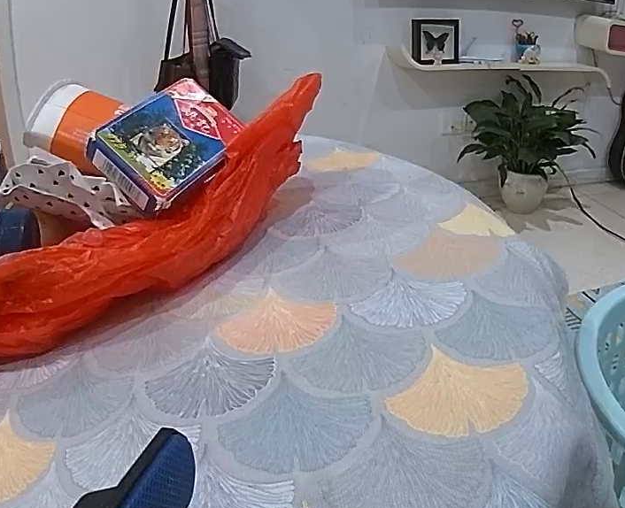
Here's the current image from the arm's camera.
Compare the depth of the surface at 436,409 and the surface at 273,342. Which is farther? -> The surface at 273,342
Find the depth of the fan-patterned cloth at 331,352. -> 22.9 centimeters
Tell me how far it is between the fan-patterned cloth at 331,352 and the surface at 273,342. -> 2.7 centimeters
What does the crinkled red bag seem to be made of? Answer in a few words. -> Thin plastic
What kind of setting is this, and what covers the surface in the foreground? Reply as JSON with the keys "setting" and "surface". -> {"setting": "a room in a home", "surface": "a pale cloth with a fan-shaped pattern"}
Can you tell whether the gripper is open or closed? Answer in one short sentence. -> No, only a dark blue tip shows at the bottom edge, so it isn't clear whether the gripper is open or closed.
